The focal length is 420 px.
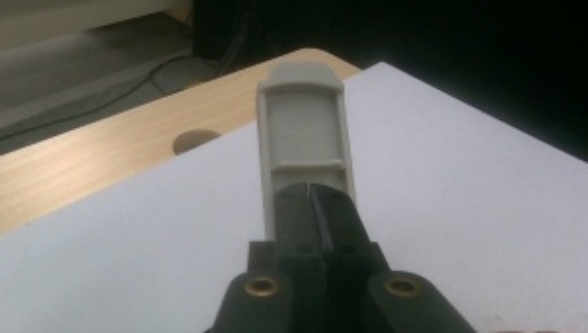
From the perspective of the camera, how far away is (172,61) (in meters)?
1.724

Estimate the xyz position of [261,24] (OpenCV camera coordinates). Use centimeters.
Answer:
(-9.8, -41.9, 127.3)

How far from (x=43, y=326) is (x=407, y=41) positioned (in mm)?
908

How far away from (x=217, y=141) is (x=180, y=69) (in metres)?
1.448

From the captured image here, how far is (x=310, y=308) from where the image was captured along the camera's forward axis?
0.253 ft

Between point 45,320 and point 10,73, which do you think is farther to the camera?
point 10,73

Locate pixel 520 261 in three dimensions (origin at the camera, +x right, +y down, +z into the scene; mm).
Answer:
(155, 66, 295)

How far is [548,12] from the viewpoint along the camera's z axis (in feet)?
2.447

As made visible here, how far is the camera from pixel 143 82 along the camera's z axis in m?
1.580

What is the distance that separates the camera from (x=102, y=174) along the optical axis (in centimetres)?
32.5

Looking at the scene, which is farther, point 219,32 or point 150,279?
point 219,32

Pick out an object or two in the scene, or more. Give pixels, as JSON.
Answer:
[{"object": "grey plastic handle", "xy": [302, 143]}]

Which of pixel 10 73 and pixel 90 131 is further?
pixel 10 73

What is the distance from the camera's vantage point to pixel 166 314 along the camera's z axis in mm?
224

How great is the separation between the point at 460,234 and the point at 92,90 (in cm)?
149.7

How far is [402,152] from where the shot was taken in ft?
1.216

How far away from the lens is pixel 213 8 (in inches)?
57.73

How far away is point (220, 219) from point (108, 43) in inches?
68.57
